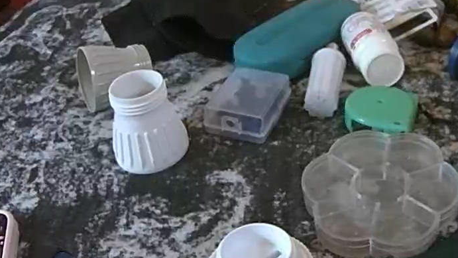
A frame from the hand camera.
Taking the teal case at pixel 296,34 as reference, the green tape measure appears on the right side in the photo.
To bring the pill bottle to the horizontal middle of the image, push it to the left.
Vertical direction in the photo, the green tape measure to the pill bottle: up.
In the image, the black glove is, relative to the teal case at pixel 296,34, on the left.
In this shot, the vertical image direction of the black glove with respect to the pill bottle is up.
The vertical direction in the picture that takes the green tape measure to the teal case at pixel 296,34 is up.
